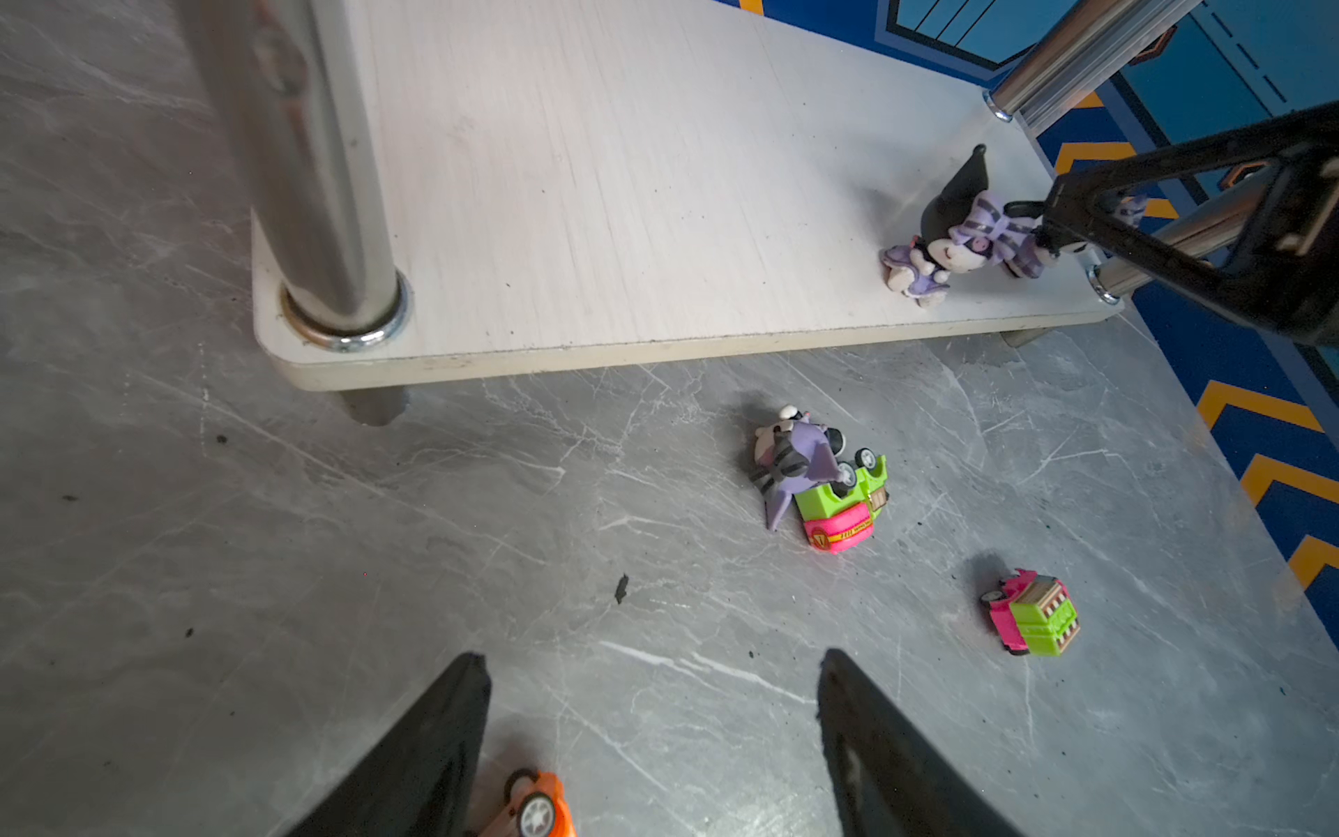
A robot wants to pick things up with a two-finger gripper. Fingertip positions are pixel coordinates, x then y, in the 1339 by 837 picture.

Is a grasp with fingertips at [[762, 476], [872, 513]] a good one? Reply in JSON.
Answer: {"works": false, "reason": "finger_hits_object"}

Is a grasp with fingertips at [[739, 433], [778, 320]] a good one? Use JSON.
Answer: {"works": false, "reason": "finger_hits_object"}

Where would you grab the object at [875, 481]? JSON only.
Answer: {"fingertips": [[748, 419], [855, 554]]}

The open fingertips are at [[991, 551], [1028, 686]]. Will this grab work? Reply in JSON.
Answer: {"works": true}

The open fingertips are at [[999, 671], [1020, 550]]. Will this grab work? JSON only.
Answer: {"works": true}

